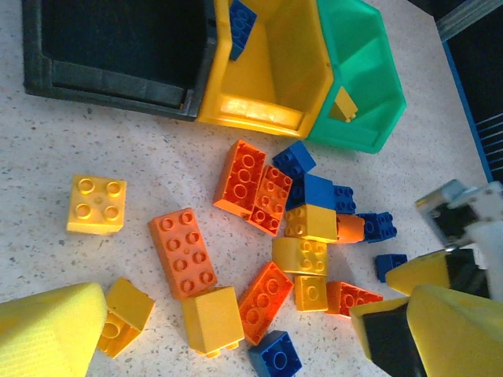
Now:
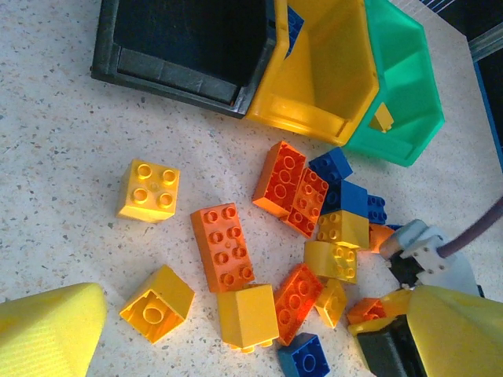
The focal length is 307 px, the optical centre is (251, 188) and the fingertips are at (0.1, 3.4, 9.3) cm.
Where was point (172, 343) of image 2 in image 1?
[136, 355]
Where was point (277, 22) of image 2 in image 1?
[217, 20]
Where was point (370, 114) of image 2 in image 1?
[328, 105]
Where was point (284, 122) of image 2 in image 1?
[240, 121]
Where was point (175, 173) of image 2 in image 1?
[120, 184]
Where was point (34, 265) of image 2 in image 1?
out of view
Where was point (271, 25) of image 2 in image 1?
[211, 24]
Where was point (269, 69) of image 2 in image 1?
[214, 69]
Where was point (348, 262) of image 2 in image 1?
[317, 256]
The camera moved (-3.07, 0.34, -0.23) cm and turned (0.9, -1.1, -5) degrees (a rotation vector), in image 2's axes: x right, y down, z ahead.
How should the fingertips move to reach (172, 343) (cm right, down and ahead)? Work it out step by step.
Match in image 1: (136, 355)
Lens distortion: small
Corrected for the turn = (136, 355) rotated by (-0.9, 1.1, 5) degrees = (127, 350)
Disparity in x = 127 - 172 = -45 px
Pixels from centre = 127 - 251 = -124 px
Depth = (focal length × move right - pixels from centre × move ahead) / disparity = (307 × (-3.07) - (-124) × (-0.23)) / (-45) = (-942.49 - 28.52) / (-45) = -971.01 / (-45) = 21.6 cm
Right of the camera ≈ -5.6 cm
Down from the camera ≈ 11.1 cm
From the fingertips = (right, down, depth) - fingertips = (-5.6, 11.1, 21.6) - (0.1, 3.4, 9.3) = (-5.7, 7.7, 12.3) cm
Would closing now pinch that exact spot? no
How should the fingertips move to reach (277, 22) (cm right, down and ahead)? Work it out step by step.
Match in image 1: (217, 20)
Lens distortion: small
Corrected for the turn = (217, 20) rotated by (-0.9, 1.1, 5) degrees = (238, 24)
Disparity in x = 238 - 277 = -39 px
Pixels from centre = 238 - 251 = -13 px
Depth = (focal length × move right - pixels from centre × move ahead) / disparity = (307 × (-3.07) - (-13) × (-0.23)) / (-39) = (-942.49 - 2.99) / (-39) = -945.48 / (-39) = 24.2 cm
Right of the camera = (x - centre x) × depth / focal length = (277 - 251) × 24.2 / 307 = 2.0 cm
Down from the camera = (y - centre y) × depth / focal length = (22 - 188) × 24.2 / 307 = -13.1 cm
From the fingertips = (right, down, depth) - fingertips = (2.0, -13.1, 24.2) - (0.1, 3.4, 9.3) = (1.9, -16.5, 14.9) cm
Would closing now pinch that exact spot? no
